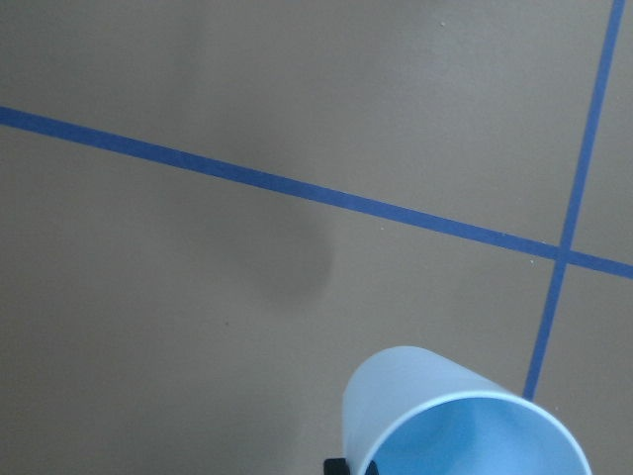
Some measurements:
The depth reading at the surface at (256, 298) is 29.4 cm.
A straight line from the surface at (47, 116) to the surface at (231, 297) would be 15.0 cm long.
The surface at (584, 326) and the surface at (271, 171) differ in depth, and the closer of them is the surface at (271, 171).
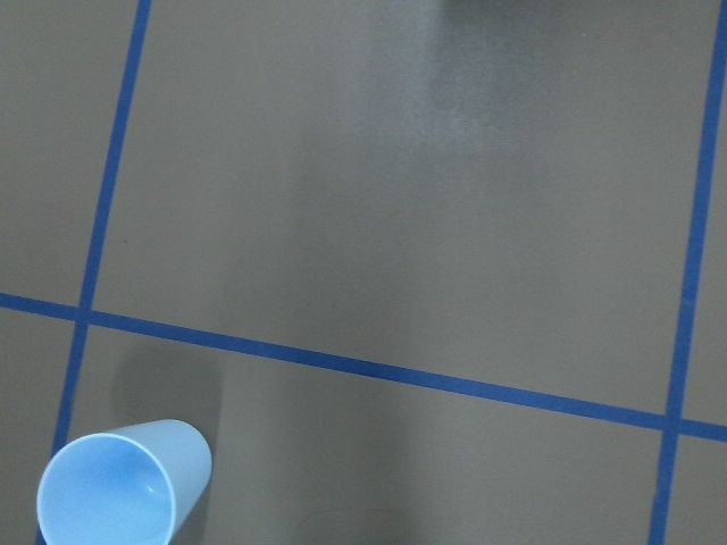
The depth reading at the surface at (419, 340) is 34.8 cm.
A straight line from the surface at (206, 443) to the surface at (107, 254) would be 14.8 cm long.
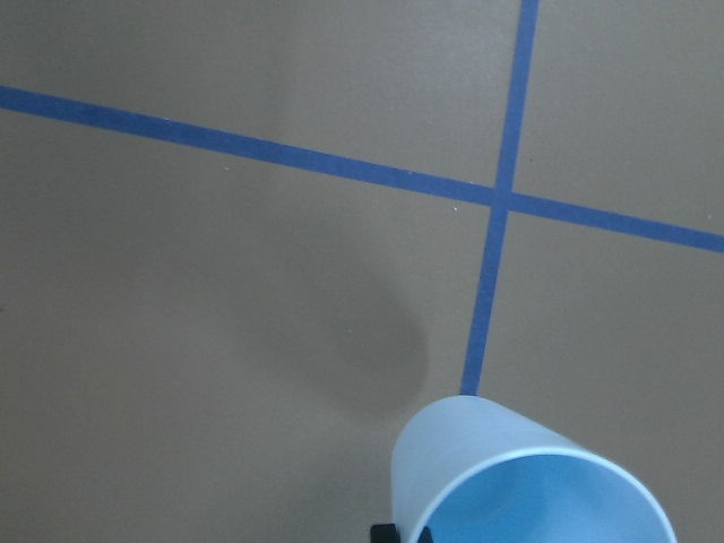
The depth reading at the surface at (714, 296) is 30.4 cm.
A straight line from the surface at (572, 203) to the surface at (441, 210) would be 7.5 cm long.
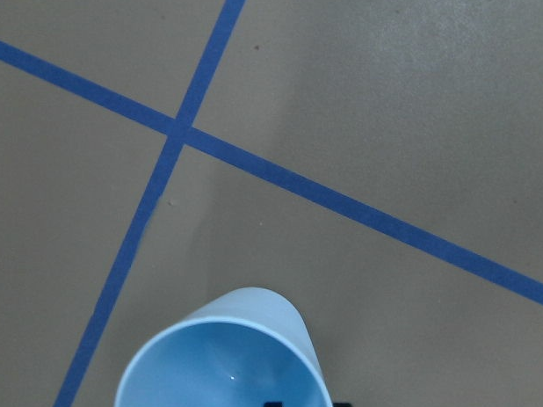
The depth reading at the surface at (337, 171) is 21.1 cm.
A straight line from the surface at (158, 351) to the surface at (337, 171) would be 12.0 cm long.
